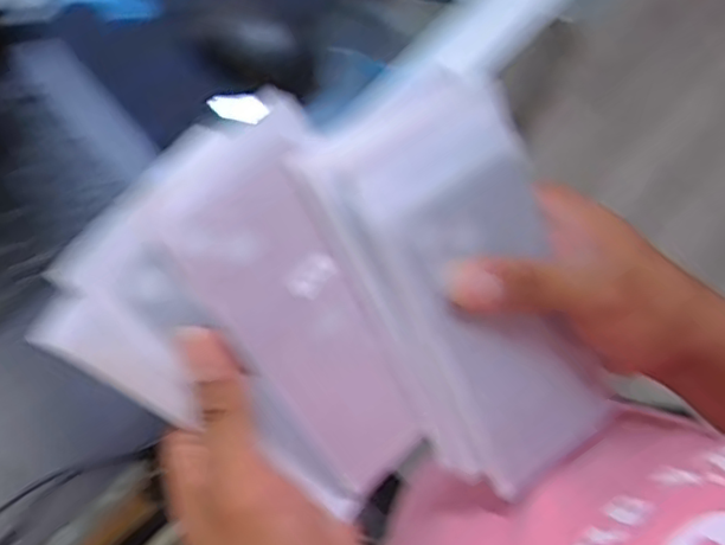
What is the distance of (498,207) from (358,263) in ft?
0.214

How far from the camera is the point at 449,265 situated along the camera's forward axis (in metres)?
0.300

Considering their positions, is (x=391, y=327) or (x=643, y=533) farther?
(x=391, y=327)

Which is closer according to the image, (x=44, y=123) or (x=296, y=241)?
(x=296, y=241)

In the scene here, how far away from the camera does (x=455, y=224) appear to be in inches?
11.87

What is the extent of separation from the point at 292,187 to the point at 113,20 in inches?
9.37

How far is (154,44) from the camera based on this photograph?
0.439 meters

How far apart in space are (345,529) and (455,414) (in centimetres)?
6.9

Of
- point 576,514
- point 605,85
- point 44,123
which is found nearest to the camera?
point 576,514

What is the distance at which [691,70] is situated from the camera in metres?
1.424

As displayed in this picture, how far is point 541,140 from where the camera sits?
179.1cm

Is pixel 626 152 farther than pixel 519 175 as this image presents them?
Yes

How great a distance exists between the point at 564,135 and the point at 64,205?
1.554 metres

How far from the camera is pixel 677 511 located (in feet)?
0.870

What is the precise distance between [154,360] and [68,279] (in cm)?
4.4

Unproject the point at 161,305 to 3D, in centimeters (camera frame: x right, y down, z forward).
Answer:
(-7.6, 1.2, 27.3)

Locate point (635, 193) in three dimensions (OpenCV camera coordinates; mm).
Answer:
(684, -197, 1798)

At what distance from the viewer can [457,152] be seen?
29.7 cm

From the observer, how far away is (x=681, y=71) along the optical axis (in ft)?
4.728

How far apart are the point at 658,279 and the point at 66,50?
35.5 centimetres

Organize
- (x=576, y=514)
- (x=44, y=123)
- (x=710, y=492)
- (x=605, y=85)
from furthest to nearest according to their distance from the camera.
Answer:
(x=605, y=85) > (x=44, y=123) > (x=576, y=514) > (x=710, y=492)

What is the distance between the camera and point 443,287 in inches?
11.87

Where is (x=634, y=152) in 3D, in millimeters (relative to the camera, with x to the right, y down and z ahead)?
(643, -284, 1697)
